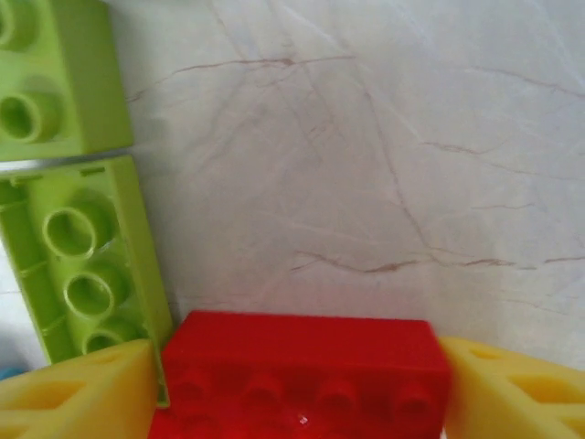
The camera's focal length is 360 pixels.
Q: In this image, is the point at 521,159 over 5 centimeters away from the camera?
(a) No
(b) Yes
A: (b) Yes
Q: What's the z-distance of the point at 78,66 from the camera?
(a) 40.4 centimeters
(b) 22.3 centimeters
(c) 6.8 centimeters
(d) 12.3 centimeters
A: (c) 6.8 centimeters
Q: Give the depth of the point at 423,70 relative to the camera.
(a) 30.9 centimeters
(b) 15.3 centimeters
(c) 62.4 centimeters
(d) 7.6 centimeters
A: (d) 7.6 centimeters
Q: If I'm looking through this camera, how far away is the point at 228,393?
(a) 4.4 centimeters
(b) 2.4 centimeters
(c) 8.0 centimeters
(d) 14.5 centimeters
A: (c) 8.0 centimeters
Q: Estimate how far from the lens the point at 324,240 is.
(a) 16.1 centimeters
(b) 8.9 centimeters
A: (b) 8.9 centimeters
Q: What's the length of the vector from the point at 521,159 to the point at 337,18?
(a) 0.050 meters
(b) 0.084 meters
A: (a) 0.050 meters
